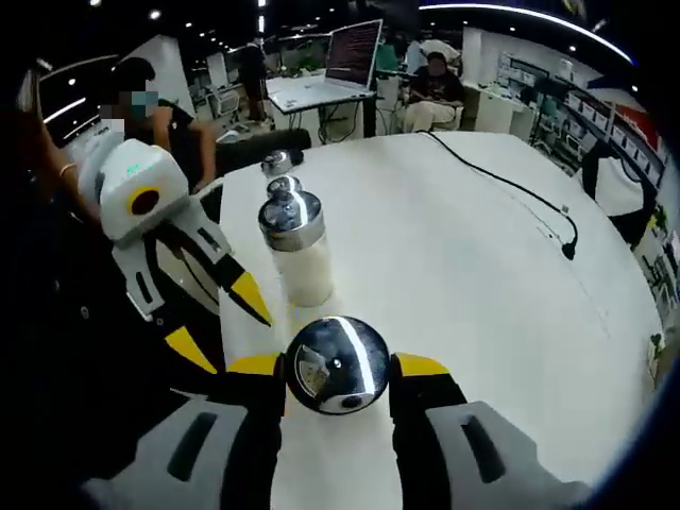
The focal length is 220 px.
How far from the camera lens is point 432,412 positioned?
0.05m

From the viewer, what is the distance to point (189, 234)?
0.502ft

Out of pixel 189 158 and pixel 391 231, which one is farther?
pixel 189 158

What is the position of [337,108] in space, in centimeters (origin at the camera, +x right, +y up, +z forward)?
(0.6, 156.0, 203.1)

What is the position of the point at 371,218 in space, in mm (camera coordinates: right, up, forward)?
(54, 56, 342)

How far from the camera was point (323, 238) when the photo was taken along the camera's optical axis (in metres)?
0.19

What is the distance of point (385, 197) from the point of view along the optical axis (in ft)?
1.23

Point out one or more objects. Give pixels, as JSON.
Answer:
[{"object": "cable", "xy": [513, 185]}, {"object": "laptop", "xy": [351, 53]}]

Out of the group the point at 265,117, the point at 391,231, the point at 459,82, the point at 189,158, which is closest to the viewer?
the point at 391,231

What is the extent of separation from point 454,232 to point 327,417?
305 millimetres

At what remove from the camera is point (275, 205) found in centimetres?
18.0

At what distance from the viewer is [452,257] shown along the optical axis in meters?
0.28

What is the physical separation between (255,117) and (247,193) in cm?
342.7

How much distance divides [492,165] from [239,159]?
95.1cm

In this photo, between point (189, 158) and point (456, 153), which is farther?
point (189, 158)

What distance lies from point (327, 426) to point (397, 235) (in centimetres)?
26.1

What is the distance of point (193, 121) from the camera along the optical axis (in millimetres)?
667

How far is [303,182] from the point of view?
423 mm
